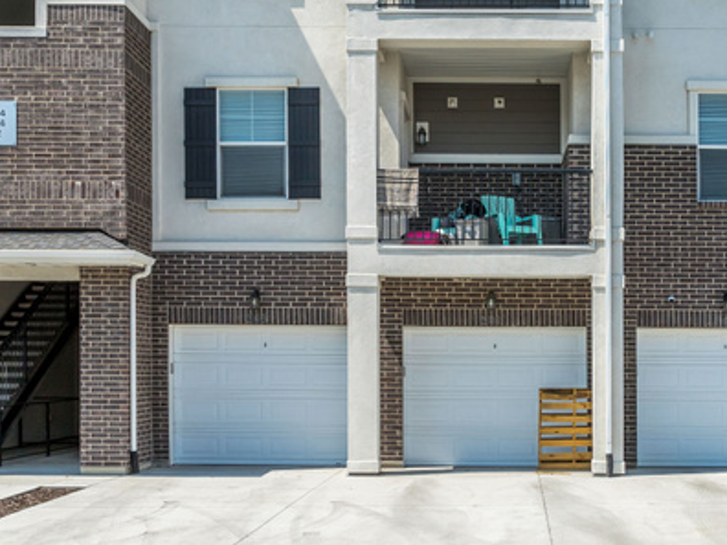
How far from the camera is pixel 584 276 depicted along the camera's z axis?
14.9 m

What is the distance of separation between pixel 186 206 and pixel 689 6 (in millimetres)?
7776

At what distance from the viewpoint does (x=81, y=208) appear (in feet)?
50.4

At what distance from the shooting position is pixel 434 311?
51.6 feet

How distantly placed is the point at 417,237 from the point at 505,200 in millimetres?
1330

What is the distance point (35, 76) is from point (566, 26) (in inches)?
281

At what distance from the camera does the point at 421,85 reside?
17128 mm

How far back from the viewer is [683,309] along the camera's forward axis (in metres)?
15.3

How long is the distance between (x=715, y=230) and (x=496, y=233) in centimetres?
313

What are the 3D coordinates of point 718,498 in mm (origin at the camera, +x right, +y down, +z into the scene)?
(4126, 2627, 12701)

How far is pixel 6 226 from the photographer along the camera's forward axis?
51.0ft

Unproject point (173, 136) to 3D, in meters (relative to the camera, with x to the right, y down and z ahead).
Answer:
(-2.68, -1.97, 16.37)

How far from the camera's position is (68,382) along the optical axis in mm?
19517

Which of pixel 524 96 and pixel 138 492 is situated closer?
pixel 138 492

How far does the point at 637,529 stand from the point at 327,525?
10.4 ft

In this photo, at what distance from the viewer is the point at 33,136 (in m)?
15.4

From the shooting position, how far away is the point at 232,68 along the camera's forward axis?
16.2 meters

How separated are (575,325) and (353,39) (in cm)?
506

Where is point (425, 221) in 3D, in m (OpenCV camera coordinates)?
(0.88, -0.73, 15.71)
